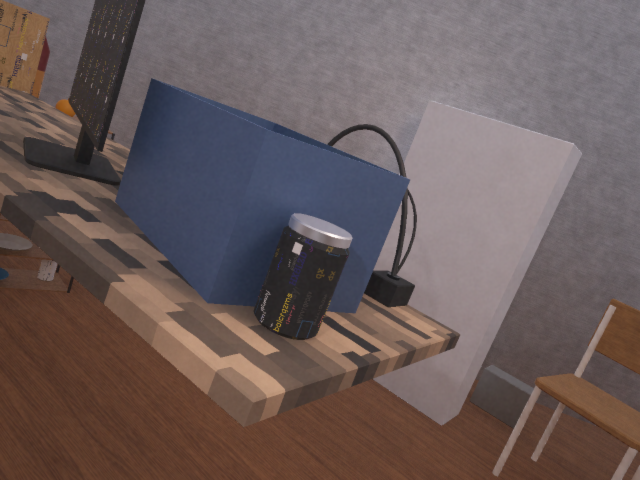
**Is the distance from the camera to the monitor at (x=94, y=93) smaller than the distance from the camera to the jar at (x=302, y=277)? Answer yes or no.**
No.

**What's the as-the-crow-flies distance from the jar at (x=302, y=277) to point (x=307, y=218)? In cm, please. Number only.**
7.8

**how far is point (x=47, y=167) from point (x=465, y=426) in real life
In cm, please. Number only.**
227.1

**Which lies at a shorter distance from the camera: point (x=47, y=167) or point (x=510, y=8)?**
point (x=47, y=167)

**Out of point (x=465, y=426) and point (x=173, y=113), which is closer in?**
point (x=173, y=113)

**How far away from the viewer does point (x=307, y=218) sit? In cm, please. Number only.**
63.8

**Between the monitor at (x=94, y=93) and point (x=510, y=8), what's the distance? In cm, please. Number only.**
257.7

**camera to point (x=212, y=290) distance pls
In cm, please. Number only.**
63.3

